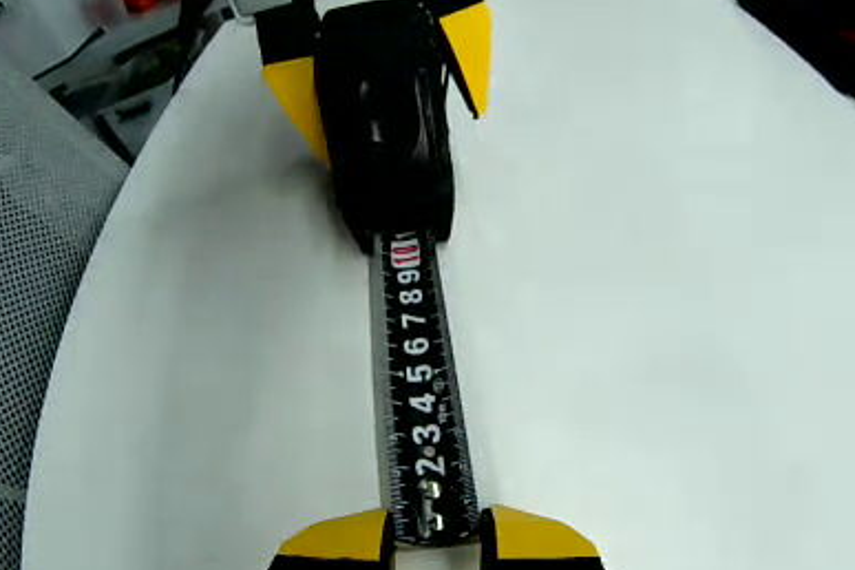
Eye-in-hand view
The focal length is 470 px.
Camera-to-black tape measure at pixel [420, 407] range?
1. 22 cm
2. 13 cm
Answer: 2.
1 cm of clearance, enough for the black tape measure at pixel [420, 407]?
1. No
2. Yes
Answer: 1.
